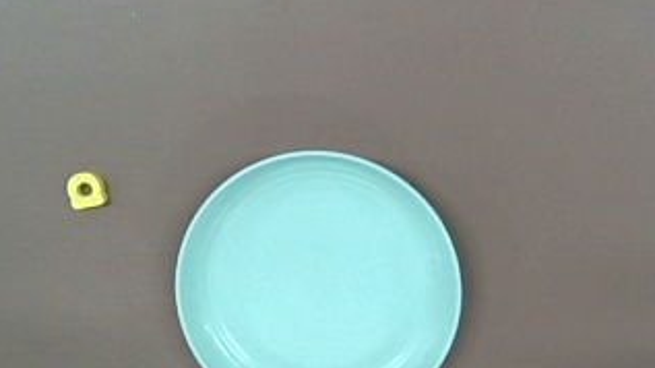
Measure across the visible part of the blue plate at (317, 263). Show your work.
Physical size ≈ 19.9 cm
Edge pixels: (176, 289), (461, 289)
Size in the image = 461 - 176 = 285 px
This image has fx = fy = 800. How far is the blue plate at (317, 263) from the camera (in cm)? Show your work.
Depth = focal length * physical size / size in the image = 800 * 19.9 / 285 = 55.9 cm
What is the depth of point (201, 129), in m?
0.561
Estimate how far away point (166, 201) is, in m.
0.572
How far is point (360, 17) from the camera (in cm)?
54.4
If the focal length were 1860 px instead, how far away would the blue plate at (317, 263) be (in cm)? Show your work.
Depth = focal length * physical size / size in the image = 1860 * 19.9 / 285 = 129.9 cm
